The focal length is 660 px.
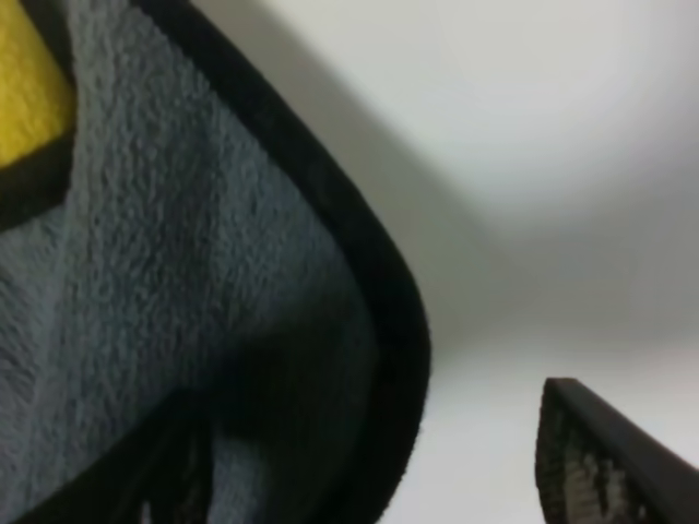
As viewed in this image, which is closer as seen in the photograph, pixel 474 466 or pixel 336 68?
pixel 336 68

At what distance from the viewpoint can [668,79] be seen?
146 mm

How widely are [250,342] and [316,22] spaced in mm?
66

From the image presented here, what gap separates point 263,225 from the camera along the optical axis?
0.425 ft

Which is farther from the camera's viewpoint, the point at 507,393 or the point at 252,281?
the point at 507,393

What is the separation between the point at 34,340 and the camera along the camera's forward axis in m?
0.13

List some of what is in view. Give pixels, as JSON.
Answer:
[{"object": "towel", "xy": [382, 295]}]

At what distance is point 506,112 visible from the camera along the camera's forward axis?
146 millimetres

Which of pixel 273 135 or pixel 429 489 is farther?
pixel 429 489

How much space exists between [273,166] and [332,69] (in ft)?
0.09

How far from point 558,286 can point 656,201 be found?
3.0cm

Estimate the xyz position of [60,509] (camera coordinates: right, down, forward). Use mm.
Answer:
(-34, 29, 80)

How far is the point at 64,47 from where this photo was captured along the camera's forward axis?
0.388 feet

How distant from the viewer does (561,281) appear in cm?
16.2

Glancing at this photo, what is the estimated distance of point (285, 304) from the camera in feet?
0.44

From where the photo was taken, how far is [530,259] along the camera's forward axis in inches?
6.26

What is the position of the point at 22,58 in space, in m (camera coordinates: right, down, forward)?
(-0.055, -0.035, 0.113)

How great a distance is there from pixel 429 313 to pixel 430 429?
0.112 ft
